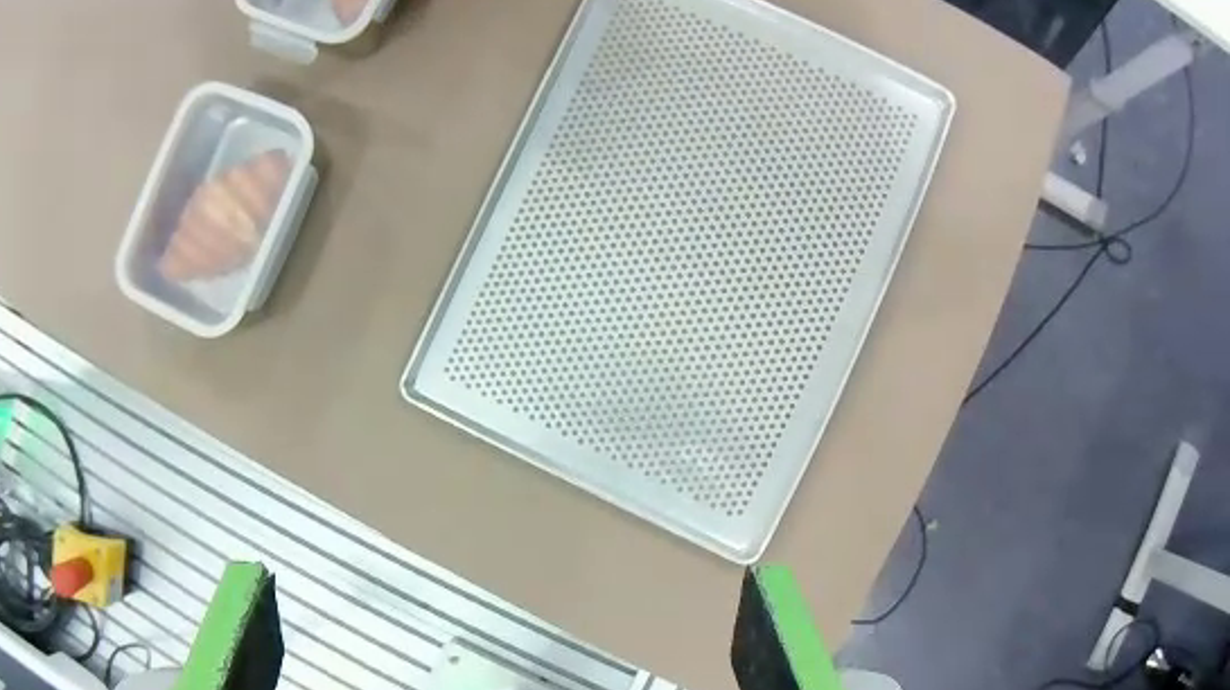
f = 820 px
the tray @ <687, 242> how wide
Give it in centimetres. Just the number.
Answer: 31.0
